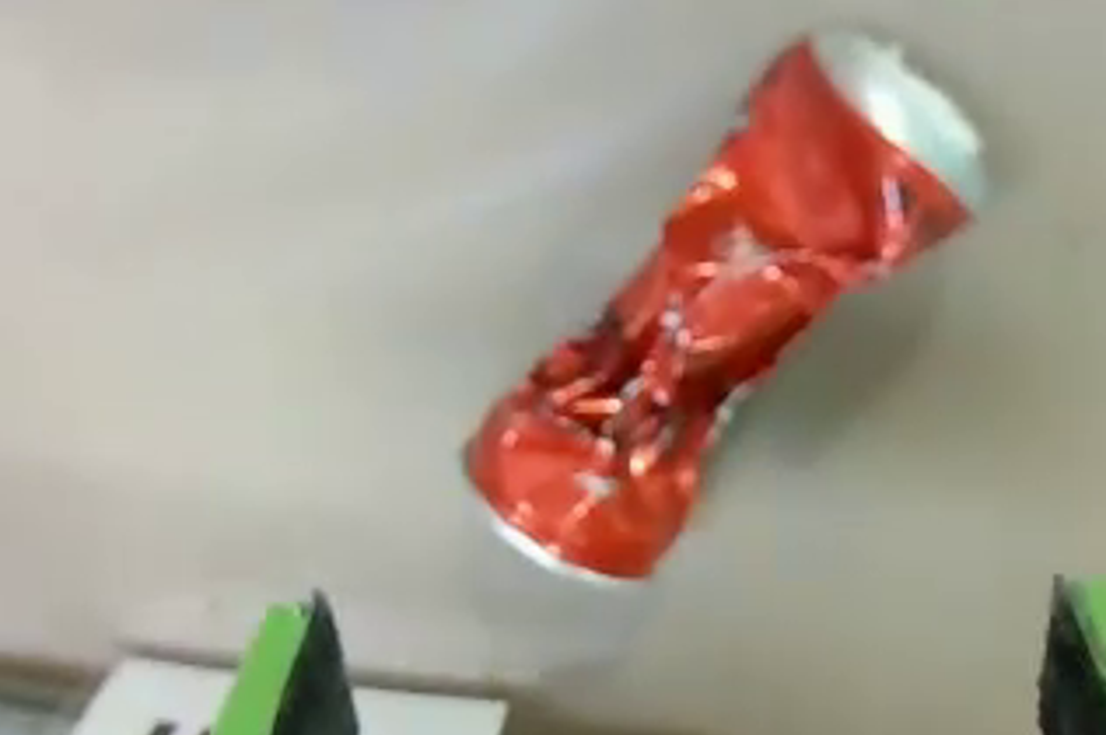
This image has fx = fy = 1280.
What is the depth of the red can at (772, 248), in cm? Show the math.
Physical span: about 12.6 cm
Edges: (508, 540), (926, 78)
Span in pixels = sqrt((926 - 508)^2 + (540 - 78)^2) = 623 px
Depth = focal length * physical span / span in pixels = 1280 * 12.6 / 623 = 25.9 cm
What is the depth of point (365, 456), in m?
0.312
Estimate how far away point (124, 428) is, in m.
0.316
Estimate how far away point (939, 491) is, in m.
0.303
